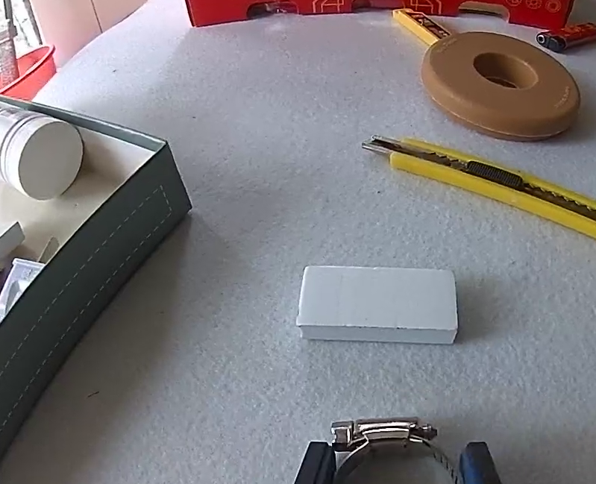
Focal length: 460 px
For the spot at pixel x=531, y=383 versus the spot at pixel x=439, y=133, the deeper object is the spot at pixel x=439, y=133.
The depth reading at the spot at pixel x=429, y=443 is 11.3 cm.
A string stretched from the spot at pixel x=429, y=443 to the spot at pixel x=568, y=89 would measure 19.4 cm.
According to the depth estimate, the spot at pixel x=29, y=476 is 12.8 cm from the camera.
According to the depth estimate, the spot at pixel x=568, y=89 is 20.1 cm from the camera.
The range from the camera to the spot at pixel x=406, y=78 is 24.3 cm.
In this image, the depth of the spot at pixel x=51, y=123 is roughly 18.9 cm.
